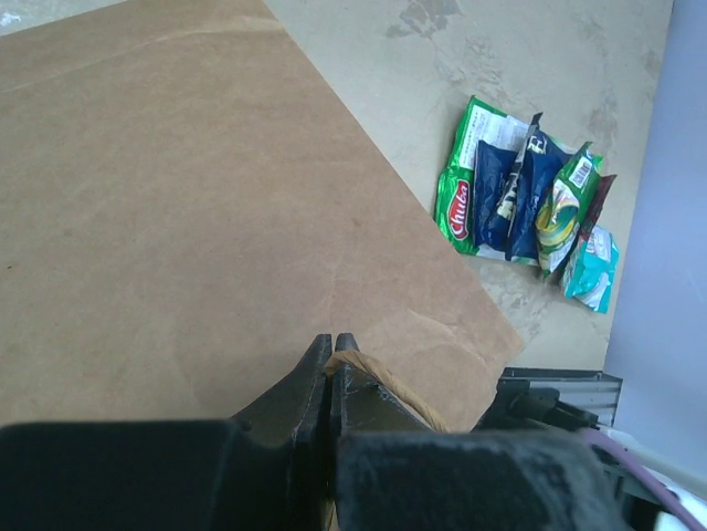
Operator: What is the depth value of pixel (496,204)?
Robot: about 52.7 cm
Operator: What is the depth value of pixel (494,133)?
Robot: about 54.1 cm
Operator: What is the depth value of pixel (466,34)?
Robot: about 52.4 cm
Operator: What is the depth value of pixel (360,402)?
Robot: about 8.6 cm
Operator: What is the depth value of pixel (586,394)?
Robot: about 74.6 cm
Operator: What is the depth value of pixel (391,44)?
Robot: about 47.1 cm
